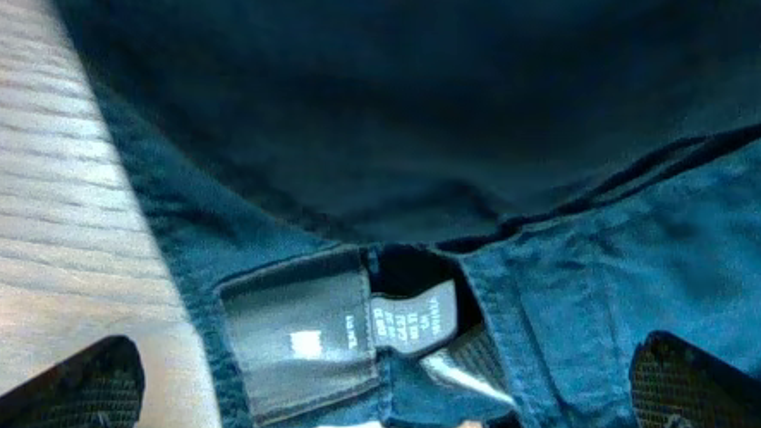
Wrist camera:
**Question:** Q: how far are the fingertips from the cloth at pixel x=550, y=67 (inches)? Round it.
**Answer:** 4 inches

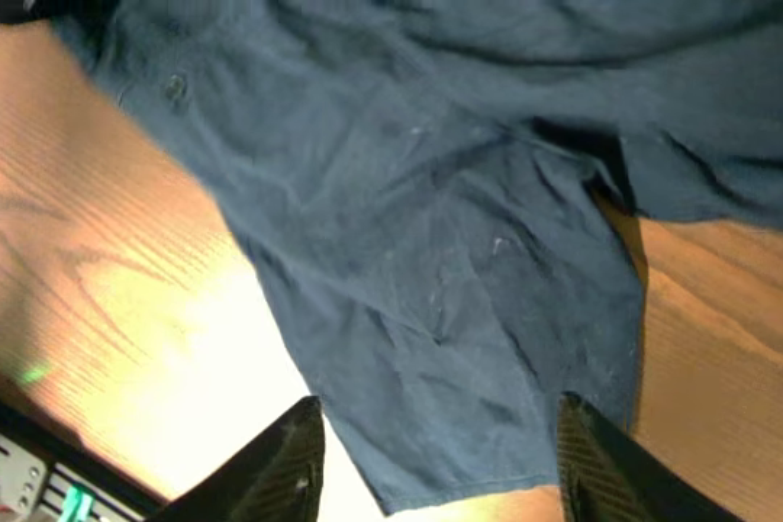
**Question:** Q: how far are the fingertips from the fabric at pixel x=400, y=131 (inches)? Round it.
**Answer:** 10 inches

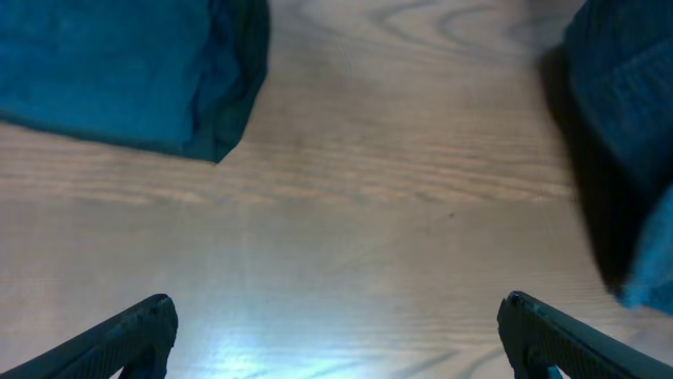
**Question:** Q: how far are the fingertips from the fabric at pixel x=131, y=73 (inches)? Round it.
**Answer:** 13 inches

